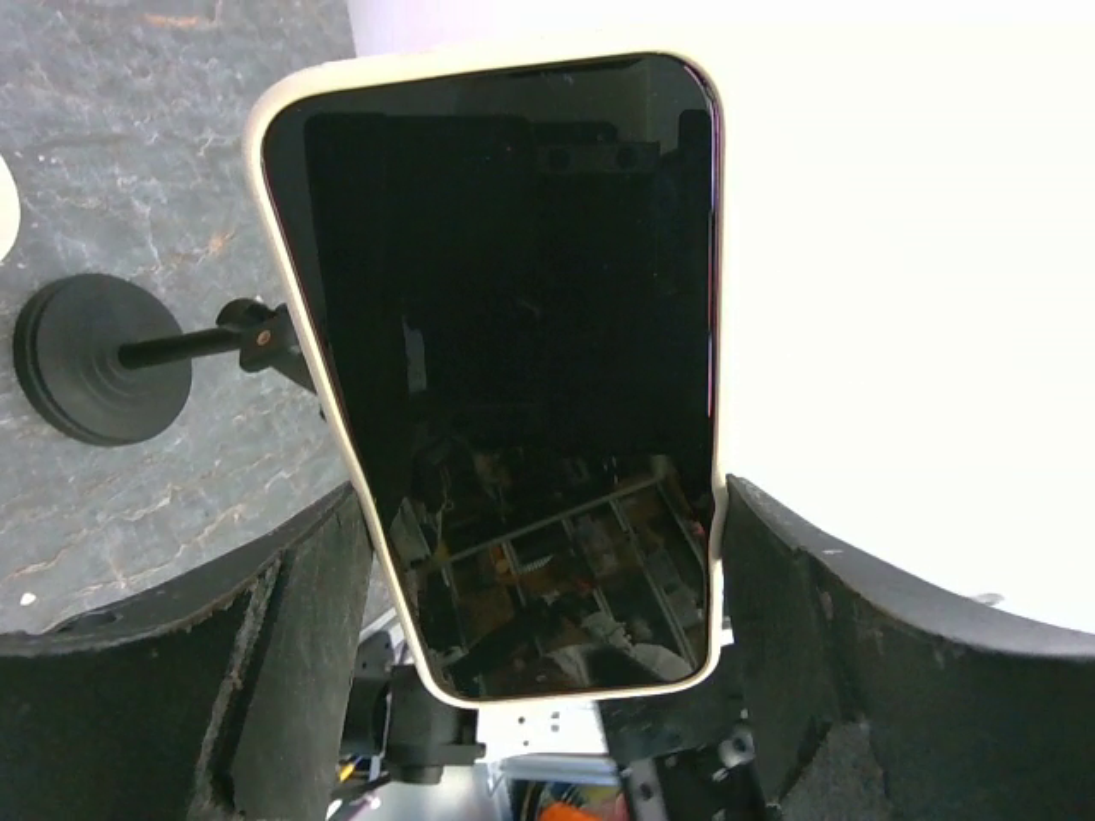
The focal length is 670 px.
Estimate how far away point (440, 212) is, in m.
0.104
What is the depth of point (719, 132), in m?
0.098
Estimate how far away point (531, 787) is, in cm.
91.6
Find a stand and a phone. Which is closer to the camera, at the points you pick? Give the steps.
Stand: at (105, 354), depth ~ 42.0 cm
Phone: at (497, 235), depth ~ 10.6 cm
Comparison: 10.6 < 42.0
Closer: phone
